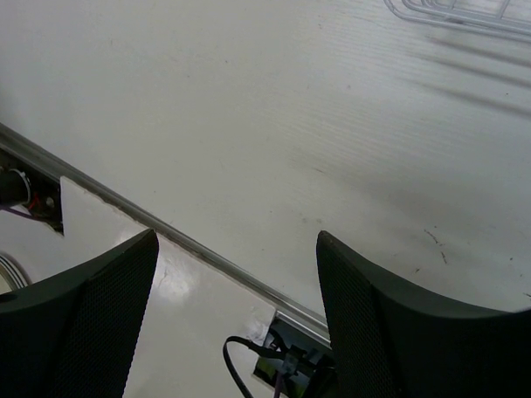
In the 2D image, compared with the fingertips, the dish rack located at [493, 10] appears higher.
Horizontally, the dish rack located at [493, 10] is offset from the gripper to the right.
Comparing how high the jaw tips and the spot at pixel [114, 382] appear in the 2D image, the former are higher.
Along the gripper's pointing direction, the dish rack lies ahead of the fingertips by 6.5 inches.
